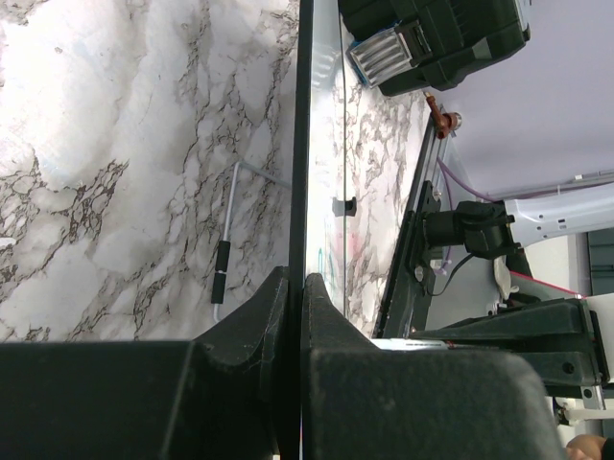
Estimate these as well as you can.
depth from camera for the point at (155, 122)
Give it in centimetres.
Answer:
Looks like 29.5 centimetres.
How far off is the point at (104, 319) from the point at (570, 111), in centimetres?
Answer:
They're about 91.4 centimetres apart.
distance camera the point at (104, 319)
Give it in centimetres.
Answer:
Approximately 25.1 centimetres.
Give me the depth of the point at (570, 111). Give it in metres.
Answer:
0.773 metres or so.
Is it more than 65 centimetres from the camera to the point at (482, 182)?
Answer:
yep
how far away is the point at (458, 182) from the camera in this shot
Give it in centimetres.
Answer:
87.7 centimetres.
